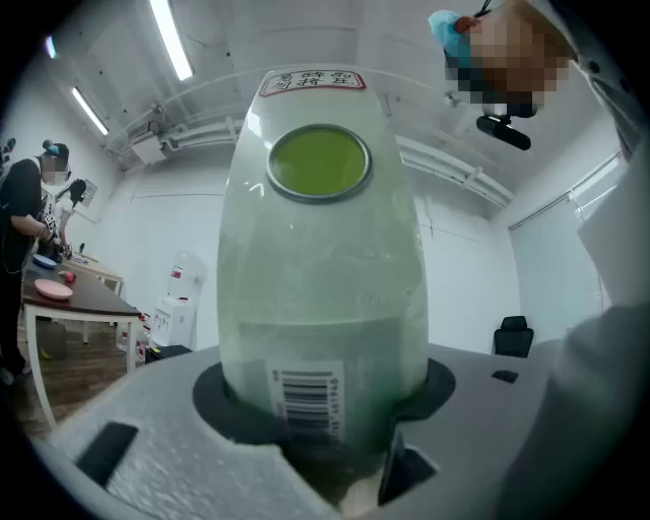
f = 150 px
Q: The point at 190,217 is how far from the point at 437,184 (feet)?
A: 11.5
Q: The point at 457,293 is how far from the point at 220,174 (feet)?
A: 11.3
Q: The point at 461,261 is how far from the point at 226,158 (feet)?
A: 11.8
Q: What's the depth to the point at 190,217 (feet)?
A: 5.1
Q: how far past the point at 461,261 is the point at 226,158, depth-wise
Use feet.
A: 1.2
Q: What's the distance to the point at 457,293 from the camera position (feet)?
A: 4.6
